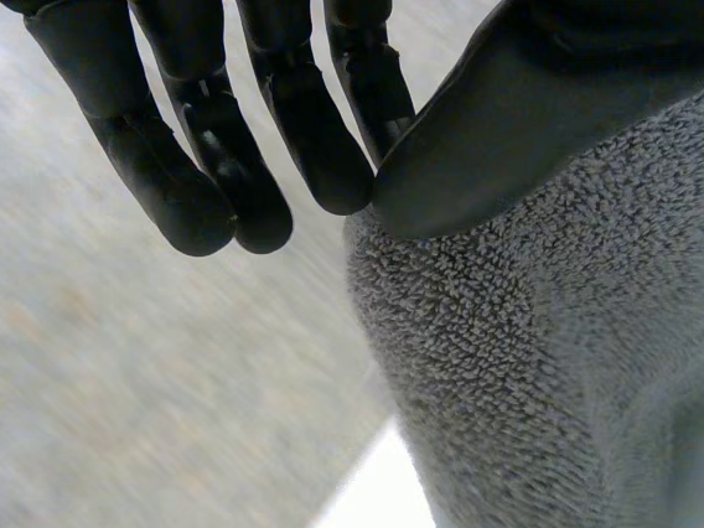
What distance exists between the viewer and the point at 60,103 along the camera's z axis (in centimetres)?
61.3

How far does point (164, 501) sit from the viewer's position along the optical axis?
0.570 m

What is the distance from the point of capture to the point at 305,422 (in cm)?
62.4

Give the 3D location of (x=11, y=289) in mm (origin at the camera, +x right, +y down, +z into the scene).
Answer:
(-407, 30, 566)

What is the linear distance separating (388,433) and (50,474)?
1.326 feet

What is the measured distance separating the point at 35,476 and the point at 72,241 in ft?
0.907

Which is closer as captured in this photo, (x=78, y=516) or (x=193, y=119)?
(x=193, y=119)

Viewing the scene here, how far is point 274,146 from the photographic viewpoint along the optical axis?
67.3cm

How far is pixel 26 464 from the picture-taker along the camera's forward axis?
54.2 centimetres

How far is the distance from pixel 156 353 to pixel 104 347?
0.201 feet

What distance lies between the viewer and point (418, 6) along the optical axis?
766 mm

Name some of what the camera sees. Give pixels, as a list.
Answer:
- towel (547, 381)

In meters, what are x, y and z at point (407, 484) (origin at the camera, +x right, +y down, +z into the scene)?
(0.058, 0.234, 0.519)

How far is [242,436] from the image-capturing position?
23.72 inches

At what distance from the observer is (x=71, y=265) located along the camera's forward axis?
1.922ft

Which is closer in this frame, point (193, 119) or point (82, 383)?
point (193, 119)

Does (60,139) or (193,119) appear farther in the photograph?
(60,139)

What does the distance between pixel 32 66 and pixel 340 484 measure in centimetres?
67.0
